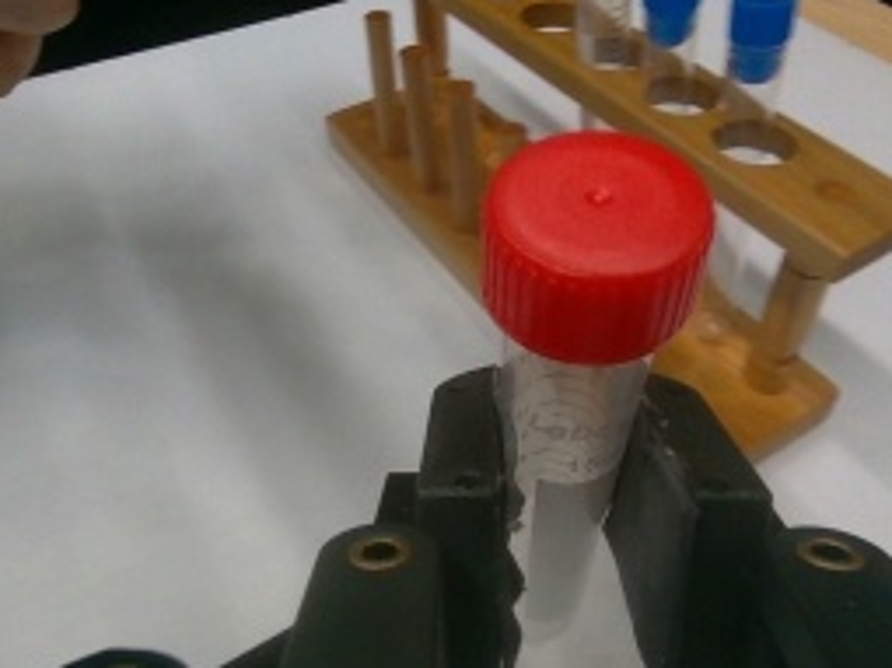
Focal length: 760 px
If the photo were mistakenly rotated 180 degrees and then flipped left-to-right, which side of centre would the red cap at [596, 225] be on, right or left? Right.
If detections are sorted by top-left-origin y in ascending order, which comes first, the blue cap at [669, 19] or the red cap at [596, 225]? The blue cap.
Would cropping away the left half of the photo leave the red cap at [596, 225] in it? Yes.
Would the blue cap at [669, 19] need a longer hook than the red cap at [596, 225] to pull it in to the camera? Yes.
